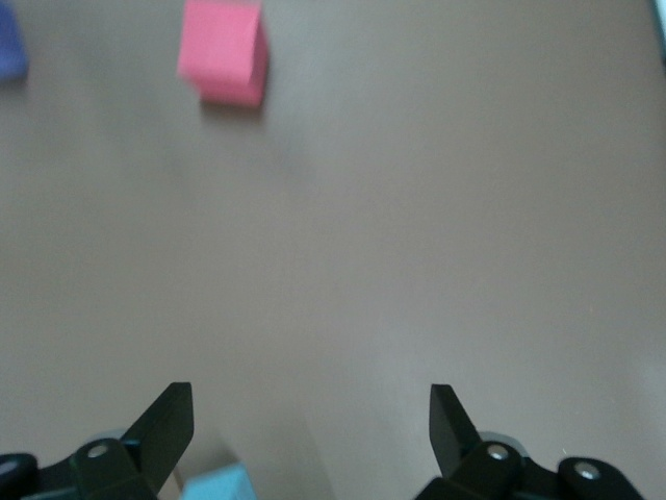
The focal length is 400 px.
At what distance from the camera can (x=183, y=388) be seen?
14.6 cm

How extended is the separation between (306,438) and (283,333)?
0.109 meters

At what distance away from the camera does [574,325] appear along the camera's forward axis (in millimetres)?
407

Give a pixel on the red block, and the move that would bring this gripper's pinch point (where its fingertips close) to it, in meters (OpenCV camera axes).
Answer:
[222, 53], offset (-0.080, -0.222, 0.154)

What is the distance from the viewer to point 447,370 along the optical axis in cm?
40.4

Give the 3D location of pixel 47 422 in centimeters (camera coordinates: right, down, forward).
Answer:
(-28.5, 16.5, 39.4)

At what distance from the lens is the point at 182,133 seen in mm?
381

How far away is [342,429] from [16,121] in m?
0.431

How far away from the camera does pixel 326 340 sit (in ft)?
1.303

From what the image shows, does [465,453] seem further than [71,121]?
No

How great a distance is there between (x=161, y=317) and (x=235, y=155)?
17.2 cm

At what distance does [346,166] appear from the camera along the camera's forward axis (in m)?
0.388

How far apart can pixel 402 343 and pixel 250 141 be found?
245mm

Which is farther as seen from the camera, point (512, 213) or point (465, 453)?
point (512, 213)

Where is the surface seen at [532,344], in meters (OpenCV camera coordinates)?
(0.199, 0.091, 0.407)

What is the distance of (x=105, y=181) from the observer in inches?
15.00

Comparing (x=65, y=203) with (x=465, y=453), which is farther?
(x=65, y=203)

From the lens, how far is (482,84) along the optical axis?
0.388 metres
